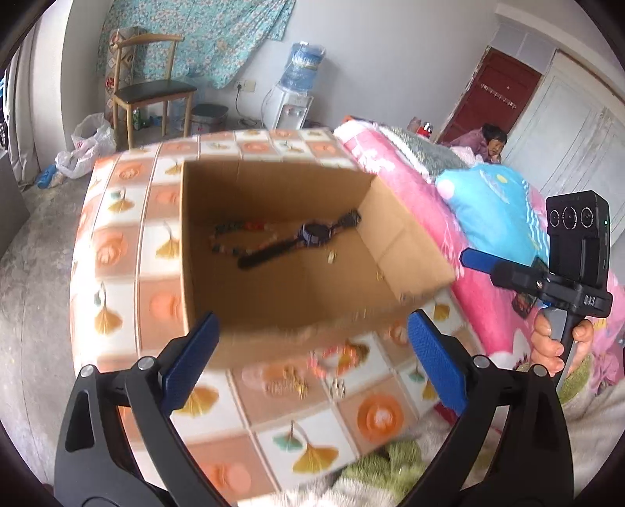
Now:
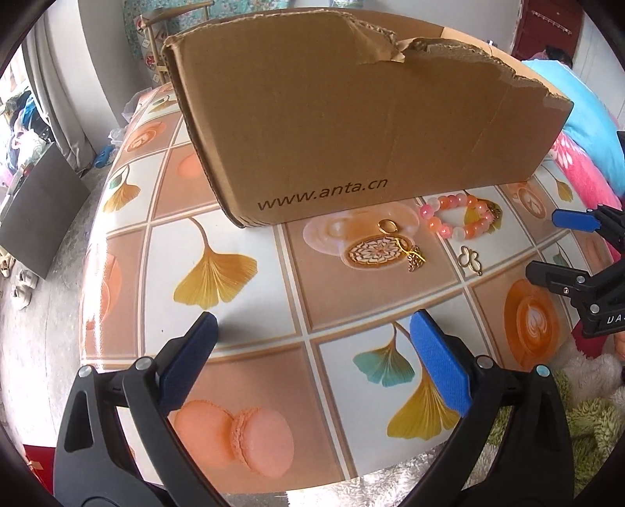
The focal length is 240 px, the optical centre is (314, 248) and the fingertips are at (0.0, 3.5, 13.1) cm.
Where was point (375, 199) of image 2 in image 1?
[283, 356]
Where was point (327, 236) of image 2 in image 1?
[255, 378]
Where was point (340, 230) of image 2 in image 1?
[261, 374]
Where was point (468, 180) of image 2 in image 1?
[350, 332]
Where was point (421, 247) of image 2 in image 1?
[308, 382]
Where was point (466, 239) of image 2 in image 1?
[336, 375]
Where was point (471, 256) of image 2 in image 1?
[339, 385]
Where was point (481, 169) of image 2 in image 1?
[362, 326]
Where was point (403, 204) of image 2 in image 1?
[300, 356]
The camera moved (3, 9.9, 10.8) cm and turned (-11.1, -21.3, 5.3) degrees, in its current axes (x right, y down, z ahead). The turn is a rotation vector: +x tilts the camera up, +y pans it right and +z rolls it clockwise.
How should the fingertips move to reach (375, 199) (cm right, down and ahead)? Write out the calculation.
Same point in image 1: (283, 356)
Lens distortion: too large to triangulate
Depth by eye ≈ 14.8 cm
Right of the camera ≈ 4.0 cm
Down from the camera ≈ -3.1 cm
Offset = (right, down, depth) - fingertips = (4.0, -3.1, 14.8) - (0.0, 3.5, 13.1) = (4.0, -6.6, 1.7) cm
Between the fingers? no
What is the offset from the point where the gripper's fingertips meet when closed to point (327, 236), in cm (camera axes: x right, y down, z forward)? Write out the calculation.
Same point in image 1: (255, 378)
Lens distortion: too large to triangulate
Depth by eye ≈ 14.2 cm
Right of the camera = (x - centre x) * depth / focal length = (327 - 314) * 14.2 / 240 = 0.8 cm
Down from the camera = (y - centre y) * depth / focal length = (236 - 248) * 14.2 / 240 = -0.7 cm
Offset = (right, down, depth) - fingertips = (0.8, -0.7, 14.2) - (0.0, 3.5, 13.1) = (0.8, -4.2, 1.1) cm
Between the fingers? no
